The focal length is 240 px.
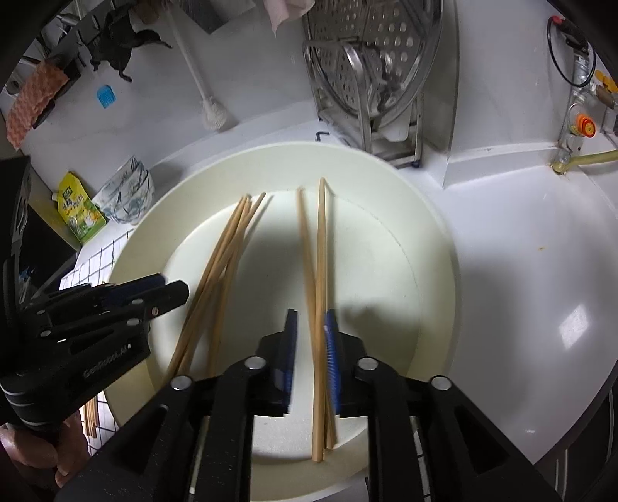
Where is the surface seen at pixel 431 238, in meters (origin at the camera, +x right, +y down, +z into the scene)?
(0.078, -0.016, 0.138)

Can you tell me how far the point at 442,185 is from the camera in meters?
0.240

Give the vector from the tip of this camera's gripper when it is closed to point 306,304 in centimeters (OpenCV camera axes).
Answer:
(-0.4, -0.5, 5.0)

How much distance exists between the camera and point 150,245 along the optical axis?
0.215 metres

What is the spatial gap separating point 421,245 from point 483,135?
0.668ft

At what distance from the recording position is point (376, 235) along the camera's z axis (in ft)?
0.652

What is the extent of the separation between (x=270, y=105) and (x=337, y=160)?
27.6cm

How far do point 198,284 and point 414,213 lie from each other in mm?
194

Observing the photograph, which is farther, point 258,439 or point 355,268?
point 355,268

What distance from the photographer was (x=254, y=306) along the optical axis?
0.616 ft

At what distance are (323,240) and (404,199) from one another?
77 mm

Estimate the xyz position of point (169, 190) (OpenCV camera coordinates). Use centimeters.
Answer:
(-26.9, -14.0, 38.1)

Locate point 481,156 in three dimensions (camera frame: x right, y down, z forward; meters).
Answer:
(0.210, -0.130, 0.213)

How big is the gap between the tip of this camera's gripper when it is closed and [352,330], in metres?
0.045

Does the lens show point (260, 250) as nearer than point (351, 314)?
No

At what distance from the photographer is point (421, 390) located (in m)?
0.069

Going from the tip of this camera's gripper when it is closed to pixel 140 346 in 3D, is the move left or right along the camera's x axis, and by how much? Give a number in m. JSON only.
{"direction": "left", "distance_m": 0.074}

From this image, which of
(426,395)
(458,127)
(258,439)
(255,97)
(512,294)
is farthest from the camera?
(255,97)

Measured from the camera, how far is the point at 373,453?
4.5cm

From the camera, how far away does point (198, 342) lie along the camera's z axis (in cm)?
17.8

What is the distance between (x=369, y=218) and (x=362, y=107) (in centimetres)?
11.6

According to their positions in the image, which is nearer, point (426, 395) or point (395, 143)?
point (426, 395)

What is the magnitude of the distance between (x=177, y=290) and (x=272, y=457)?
130 mm

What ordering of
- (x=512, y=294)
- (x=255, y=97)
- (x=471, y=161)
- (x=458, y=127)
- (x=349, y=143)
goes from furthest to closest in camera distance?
(x=255, y=97)
(x=349, y=143)
(x=471, y=161)
(x=458, y=127)
(x=512, y=294)

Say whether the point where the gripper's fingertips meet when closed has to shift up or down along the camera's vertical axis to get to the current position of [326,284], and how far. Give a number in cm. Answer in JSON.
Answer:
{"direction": "up", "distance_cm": 2.0}

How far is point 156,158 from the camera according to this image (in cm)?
37.3

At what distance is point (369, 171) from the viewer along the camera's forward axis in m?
0.180
